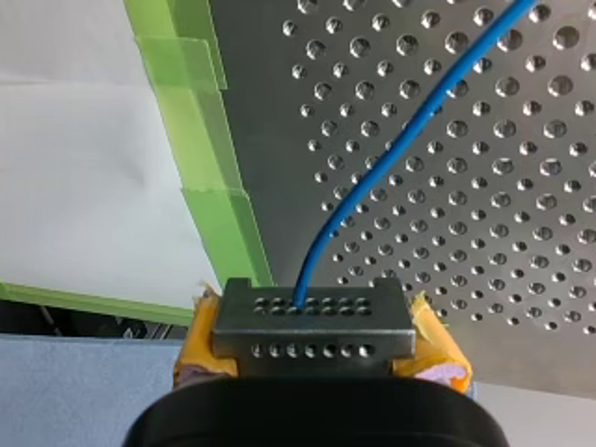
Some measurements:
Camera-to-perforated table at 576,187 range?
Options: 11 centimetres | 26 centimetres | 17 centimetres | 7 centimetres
26 centimetres

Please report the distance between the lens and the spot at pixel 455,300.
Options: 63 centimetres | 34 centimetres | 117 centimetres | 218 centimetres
34 centimetres

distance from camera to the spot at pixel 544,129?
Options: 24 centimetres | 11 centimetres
24 centimetres

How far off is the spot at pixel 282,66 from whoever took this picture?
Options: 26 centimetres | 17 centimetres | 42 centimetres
26 centimetres

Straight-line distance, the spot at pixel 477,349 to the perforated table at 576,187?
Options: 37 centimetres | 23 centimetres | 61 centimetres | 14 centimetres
14 centimetres

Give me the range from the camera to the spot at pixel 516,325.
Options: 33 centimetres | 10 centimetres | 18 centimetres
33 centimetres

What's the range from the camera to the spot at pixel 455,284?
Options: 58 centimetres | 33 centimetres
33 centimetres

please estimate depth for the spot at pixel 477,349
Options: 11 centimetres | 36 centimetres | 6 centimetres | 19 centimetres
36 centimetres

